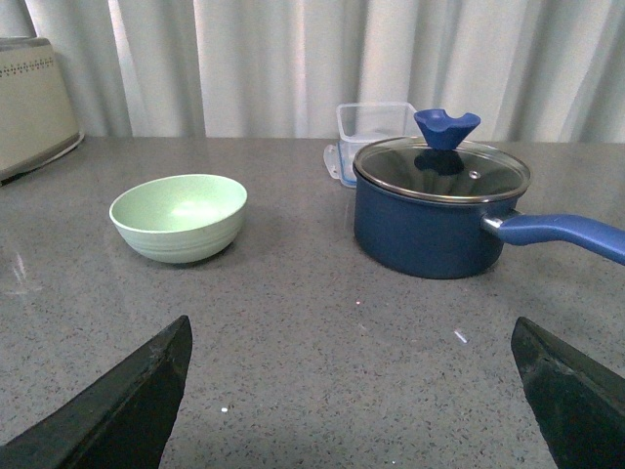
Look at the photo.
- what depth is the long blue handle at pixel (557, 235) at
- 28.2 cm
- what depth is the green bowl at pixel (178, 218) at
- 44.7 cm
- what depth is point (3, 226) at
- 46.4 cm
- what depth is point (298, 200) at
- 52.2 cm
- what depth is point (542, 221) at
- 29.3 cm
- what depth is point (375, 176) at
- 35.9 cm
